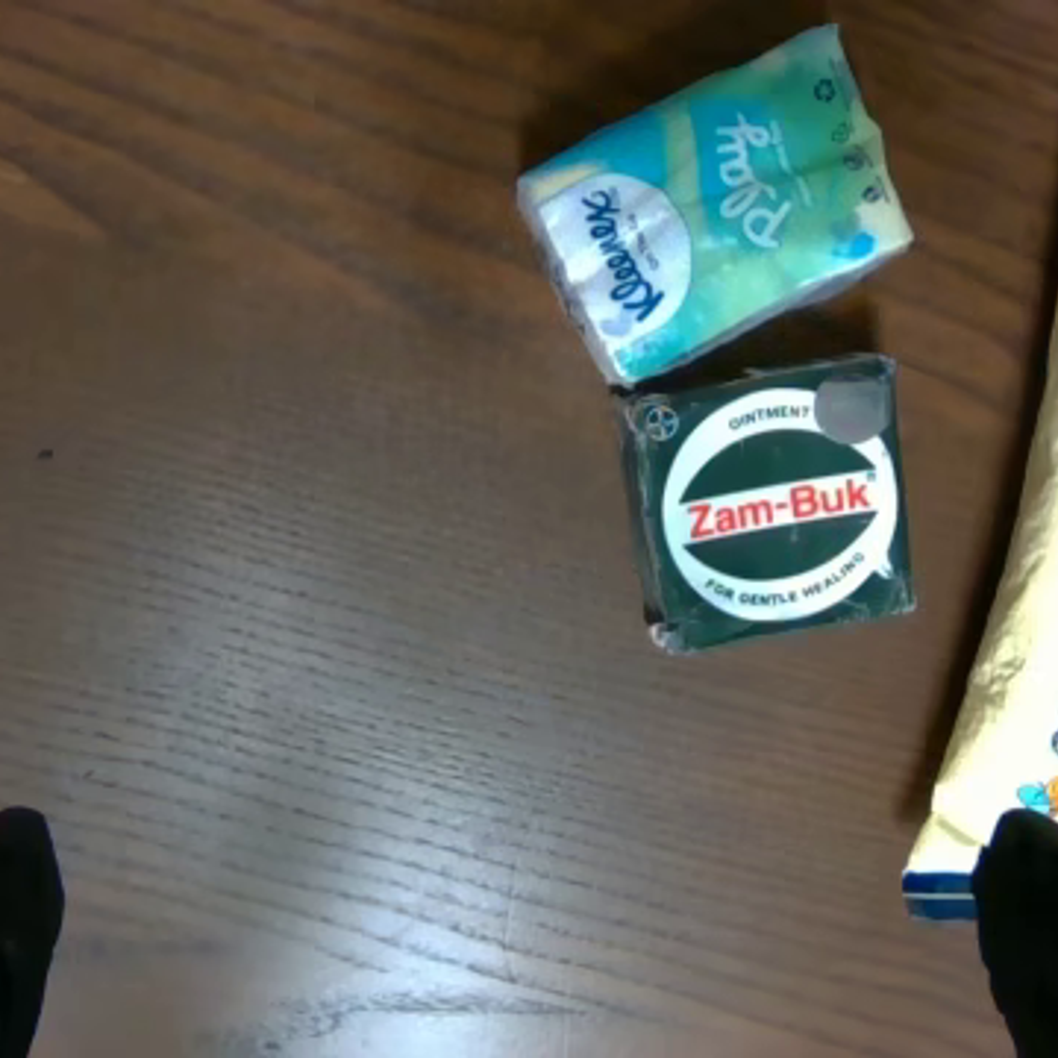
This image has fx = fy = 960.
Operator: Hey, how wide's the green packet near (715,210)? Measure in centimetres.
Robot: 5.2
